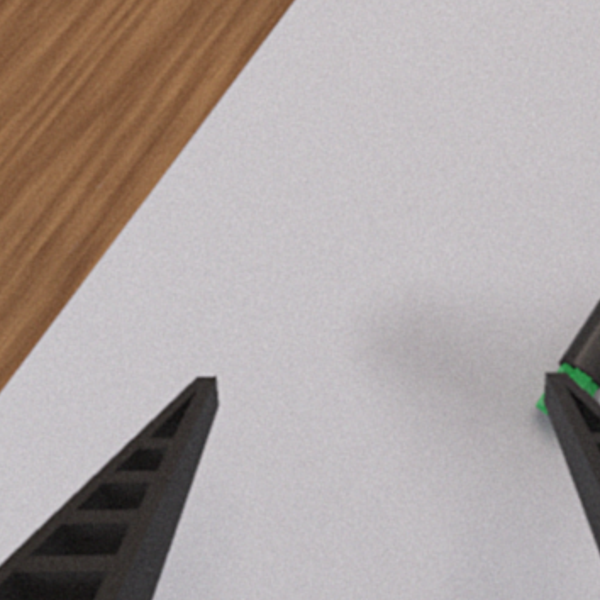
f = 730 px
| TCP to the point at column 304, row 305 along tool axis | 62 millimeters |
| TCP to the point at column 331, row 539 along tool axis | 19 millimeters |
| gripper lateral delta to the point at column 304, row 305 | Left by 24 millimeters |
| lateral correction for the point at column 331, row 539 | Left |
